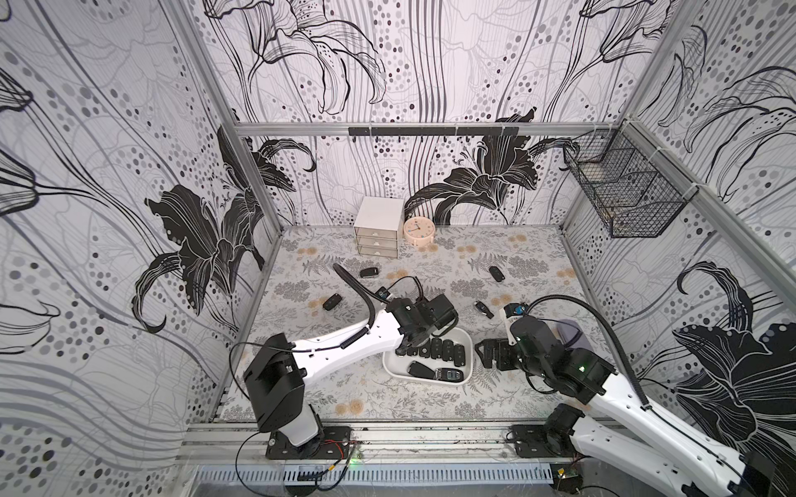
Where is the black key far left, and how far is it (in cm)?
(418, 370), 86.0 cm
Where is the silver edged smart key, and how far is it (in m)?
(446, 374), 0.845 m
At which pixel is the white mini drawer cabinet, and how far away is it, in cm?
(378, 223), 105.0 cm
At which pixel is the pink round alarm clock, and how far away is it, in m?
(417, 231), 1.186 m
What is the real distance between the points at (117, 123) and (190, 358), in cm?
56.2
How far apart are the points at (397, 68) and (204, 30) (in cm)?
48.4
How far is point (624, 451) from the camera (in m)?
0.555
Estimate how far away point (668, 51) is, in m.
0.771
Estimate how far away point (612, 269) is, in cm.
101.0
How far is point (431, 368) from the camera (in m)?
0.862
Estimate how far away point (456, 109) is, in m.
0.912
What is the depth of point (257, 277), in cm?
113.0
